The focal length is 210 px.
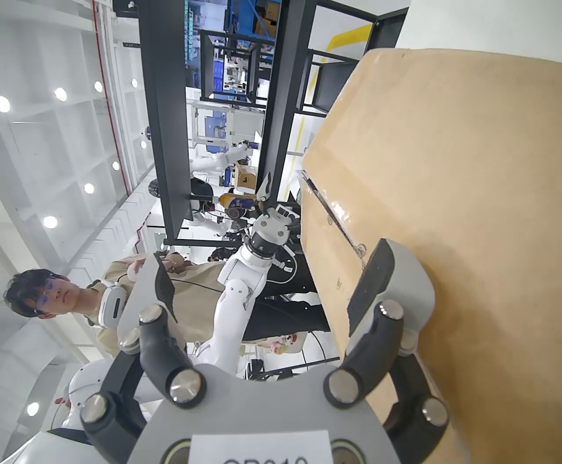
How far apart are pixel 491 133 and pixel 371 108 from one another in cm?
8.8

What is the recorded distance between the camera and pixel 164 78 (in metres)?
0.530

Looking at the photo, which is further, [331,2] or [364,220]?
[331,2]

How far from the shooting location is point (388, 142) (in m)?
0.137

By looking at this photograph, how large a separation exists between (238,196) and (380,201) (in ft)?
2.349

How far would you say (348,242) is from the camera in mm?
168

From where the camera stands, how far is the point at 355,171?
167 millimetres

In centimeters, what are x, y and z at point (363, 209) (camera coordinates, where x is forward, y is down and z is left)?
(15.4, -1.6, -6.2)

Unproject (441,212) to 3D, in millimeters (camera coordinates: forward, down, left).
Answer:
(108, -10, -85)

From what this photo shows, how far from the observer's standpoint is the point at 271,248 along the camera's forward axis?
43.5cm

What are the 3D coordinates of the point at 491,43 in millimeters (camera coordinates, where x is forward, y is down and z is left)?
(206, -214, -241)

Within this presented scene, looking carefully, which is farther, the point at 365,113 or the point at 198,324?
the point at 198,324

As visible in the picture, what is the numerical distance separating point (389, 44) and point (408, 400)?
94.2 centimetres

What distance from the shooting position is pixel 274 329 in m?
0.797

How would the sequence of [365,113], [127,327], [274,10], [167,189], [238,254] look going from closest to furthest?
[127,327] → [365,113] → [238,254] → [167,189] → [274,10]

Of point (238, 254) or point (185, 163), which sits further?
point (185, 163)

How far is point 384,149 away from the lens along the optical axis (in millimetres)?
141

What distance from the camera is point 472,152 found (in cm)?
9.5

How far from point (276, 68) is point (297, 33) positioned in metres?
0.312

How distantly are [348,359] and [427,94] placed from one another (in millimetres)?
150

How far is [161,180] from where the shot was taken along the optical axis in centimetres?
60.5

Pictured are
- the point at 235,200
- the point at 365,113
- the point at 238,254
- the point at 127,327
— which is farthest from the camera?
the point at 235,200

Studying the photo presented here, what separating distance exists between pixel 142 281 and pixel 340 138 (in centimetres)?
18.8
